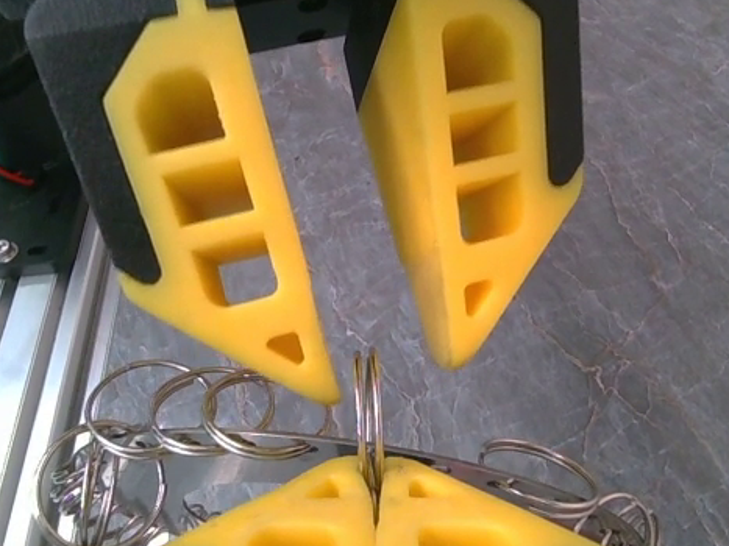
From the lens, point x=337, y=202 is about 0.368 m away.
For point x=715, y=437 versus point x=135, y=142, closer to the camera is point x=135, y=142.
Relative to the camera, point x=108, y=225 sits at a depth of 0.085 m.
In the comparison between point x=205, y=113 and point x=436, y=440, the closer to the camera is point x=205, y=113.
